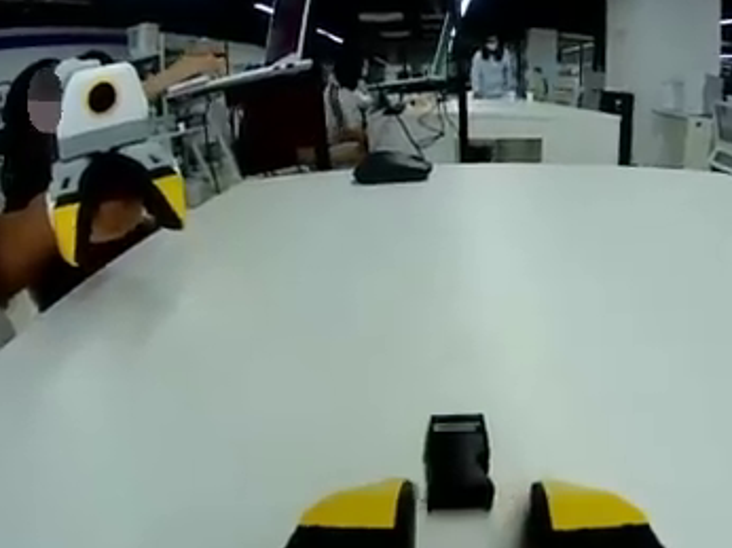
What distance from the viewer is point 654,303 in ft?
0.680

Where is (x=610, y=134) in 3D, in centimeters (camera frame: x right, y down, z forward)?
(110.5, -68.2, 182.1)

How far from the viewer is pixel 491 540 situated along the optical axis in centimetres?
10.4

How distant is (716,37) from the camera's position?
3077mm

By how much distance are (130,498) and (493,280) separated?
223 millimetres

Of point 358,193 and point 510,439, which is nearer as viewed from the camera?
point 510,439

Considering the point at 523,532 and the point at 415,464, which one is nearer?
the point at 523,532

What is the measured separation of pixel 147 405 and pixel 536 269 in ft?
0.764

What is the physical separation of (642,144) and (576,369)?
452.8 cm

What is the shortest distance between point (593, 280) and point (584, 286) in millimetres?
11

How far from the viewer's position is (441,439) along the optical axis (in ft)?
0.414

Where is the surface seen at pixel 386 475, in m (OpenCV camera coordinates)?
(0.004, 0.064, 0.135)

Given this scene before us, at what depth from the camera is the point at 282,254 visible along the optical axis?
35.2 cm

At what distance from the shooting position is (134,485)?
0.143m

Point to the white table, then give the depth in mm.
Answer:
[690,339], 170 mm

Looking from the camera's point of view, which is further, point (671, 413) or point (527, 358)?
point (527, 358)

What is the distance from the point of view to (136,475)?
14.7 cm

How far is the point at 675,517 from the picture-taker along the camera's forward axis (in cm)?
9.3

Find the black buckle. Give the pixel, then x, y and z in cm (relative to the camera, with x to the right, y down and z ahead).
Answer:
(462, 462), at (2.5, 5.3, 11.6)
